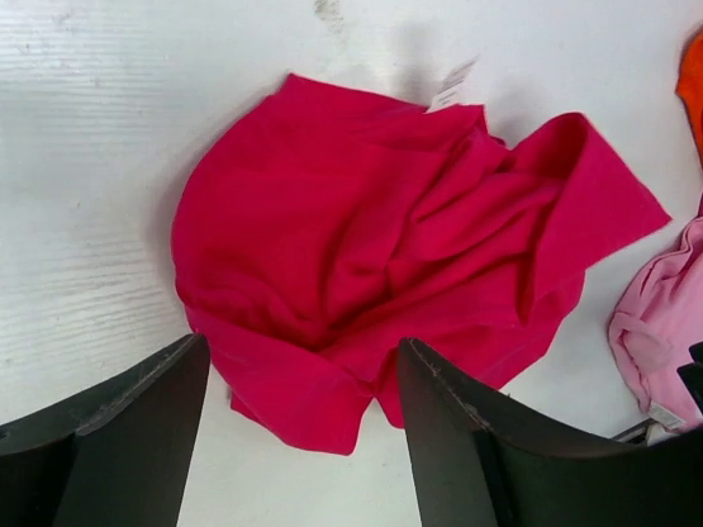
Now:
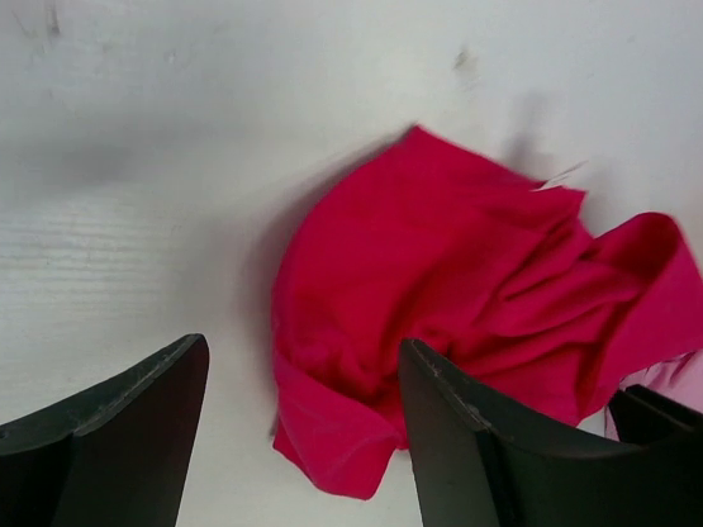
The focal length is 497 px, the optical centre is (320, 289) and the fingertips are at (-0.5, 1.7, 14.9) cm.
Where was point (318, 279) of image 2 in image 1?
[226, 236]
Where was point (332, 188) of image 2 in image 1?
[213, 146]
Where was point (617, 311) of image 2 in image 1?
[541, 215]
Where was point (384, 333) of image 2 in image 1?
[317, 282]
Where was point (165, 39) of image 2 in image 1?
[15, 34]
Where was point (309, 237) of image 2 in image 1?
[200, 193]
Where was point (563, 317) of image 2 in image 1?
[486, 231]
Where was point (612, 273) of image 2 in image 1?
[531, 180]
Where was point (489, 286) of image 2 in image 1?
[401, 214]
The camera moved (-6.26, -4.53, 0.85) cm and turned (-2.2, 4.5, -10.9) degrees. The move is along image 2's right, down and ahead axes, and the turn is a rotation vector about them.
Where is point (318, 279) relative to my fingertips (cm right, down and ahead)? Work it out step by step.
In image 1: (226, 236)
Lens distortion: small
Without the rotation = (226, 236) rotated by (2.2, -4.5, 10.9) degrees = (198, 195)
Shift in x = 198 - 318 = -120 px
Pixels from centre = 198 - 320 = -122 px
Depth = (focal length × move right - pixels from centre × move ahead) / shift = (497 × (-6.26) - (-122) × 0.85) / (-120) = (-3111.22 - (-103.7)) / (-120) = -3007.52 / (-120) = 25.1 cm
Right of the camera = (x - centre x) × depth / focal length = (318 - 320) × 25.1 / 497 = -0.1 cm
Down from the camera = (y - centre y) × depth / focal length = (279 - 289) × 25.1 / 497 = -0.5 cm
Offset = (right, down, depth) - fingertips = (-0.1, -0.5, 25.1) - (-0.5, 1.7, 14.9) = (0.4, -2.2, 10.2) cm
If I closed now, would that point be between the fingertips? no
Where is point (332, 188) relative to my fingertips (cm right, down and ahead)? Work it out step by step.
In image 1: (213, 146)
Lens distortion: small
Without the rotation = (213, 146) rotated by (2.2, -4.5, 10.9) degrees = (202, 100)
Shift in x = 202 - 332 = -130 px
Pixels from centre = 202 - 320 = -118 px
Depth = (focal length × move right - pixels from centre × move ahead) / shift = (497 × (-6.26) - (-118) × 0.85) / (-130) = (-3111.22 - (-100.3)) / (-130) = -3010.92 / (-130) = 23.2 cm
Right of the camera = (x - centre x) × depth / focal length = (332 - 320) × 23.2 / 497 = 0.6 cm
Down from the camera = (y - centre y) × depth / focal length = (188 - 289) × 23.2 / 497 = -4.7 cm
Offset = (right, down, depth) - fingertips = (0.6, -4.7, 23.2) - (-0.5, 1.7, 14.9) = (1.1, -6.4, 8.3) cm
If I closed now, would that point be between the fingertips? no
